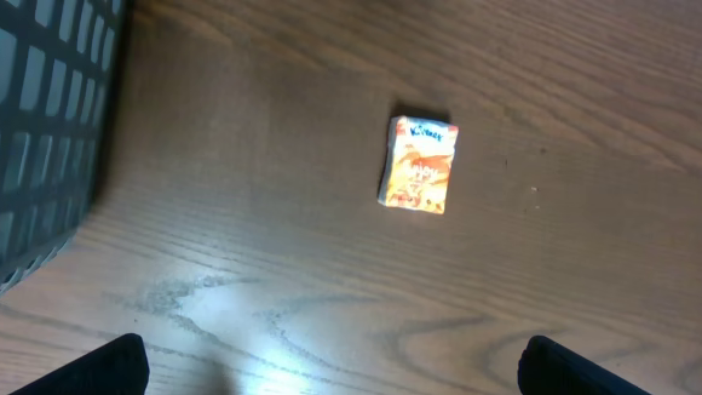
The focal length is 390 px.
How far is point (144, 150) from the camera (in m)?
0.31
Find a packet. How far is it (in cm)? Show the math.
Pixel: (423, 138)
Edge pixels: (410, 209), (425, 119)
Apparent size = √((425 - 410)² + (209 - 119)²) = 91 px
True size ≈ 7.1 cm
Depth = focal length · true size / apparent size = 390 · 7.1 / 91 = 30.4 cm
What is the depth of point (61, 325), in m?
0.31
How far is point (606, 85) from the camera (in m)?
0.36
